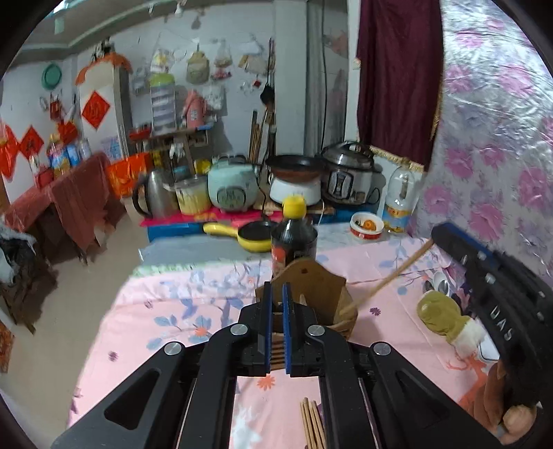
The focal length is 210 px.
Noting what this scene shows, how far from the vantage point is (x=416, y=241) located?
614mm

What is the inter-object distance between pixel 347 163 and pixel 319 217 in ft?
0.874

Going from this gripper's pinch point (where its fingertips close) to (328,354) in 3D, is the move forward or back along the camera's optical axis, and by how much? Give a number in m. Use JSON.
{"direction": "back", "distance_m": 0.067}

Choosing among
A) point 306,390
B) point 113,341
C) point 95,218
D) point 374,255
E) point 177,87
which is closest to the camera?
point 306,390

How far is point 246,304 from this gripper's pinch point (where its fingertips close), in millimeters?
364

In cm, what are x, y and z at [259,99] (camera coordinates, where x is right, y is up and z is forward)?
(-19.3, 143.1, 191.6)

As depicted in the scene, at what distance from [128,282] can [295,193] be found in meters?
0.677

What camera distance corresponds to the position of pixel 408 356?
12.28 inches

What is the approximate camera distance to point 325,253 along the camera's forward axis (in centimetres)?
60.9

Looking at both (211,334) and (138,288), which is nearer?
(211,334)

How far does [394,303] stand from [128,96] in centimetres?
276.9

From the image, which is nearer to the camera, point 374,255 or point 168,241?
point 374,255

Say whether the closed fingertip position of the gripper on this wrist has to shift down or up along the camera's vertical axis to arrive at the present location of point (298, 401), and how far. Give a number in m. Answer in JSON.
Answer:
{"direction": "down", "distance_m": 0.238}

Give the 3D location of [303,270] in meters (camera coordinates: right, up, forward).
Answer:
(0.037, -0.050, 0.300)

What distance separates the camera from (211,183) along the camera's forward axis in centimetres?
83.1

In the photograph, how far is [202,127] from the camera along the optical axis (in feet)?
5.462

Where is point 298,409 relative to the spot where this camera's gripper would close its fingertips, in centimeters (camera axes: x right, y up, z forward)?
(3.3, -24.6, 12.5)

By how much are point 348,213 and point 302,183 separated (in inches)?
10.42

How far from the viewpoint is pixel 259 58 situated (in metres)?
1.607

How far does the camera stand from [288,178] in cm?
81.1

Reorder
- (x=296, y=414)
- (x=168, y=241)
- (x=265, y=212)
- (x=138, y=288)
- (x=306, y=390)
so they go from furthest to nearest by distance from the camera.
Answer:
1. (x=265, y=212)
2. (x=168, y=241)
3. (x=138, y=288)
4. (x=306, y=390)
5. (x=296, y=414)

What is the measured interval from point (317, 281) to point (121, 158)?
2.310 m

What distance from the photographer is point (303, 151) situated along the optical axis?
216.7cm

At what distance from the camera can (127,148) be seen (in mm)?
1692

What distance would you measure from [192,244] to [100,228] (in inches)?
57.20

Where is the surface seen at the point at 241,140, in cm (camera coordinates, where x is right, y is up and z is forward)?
(-40.1, 104.6, 216.8)
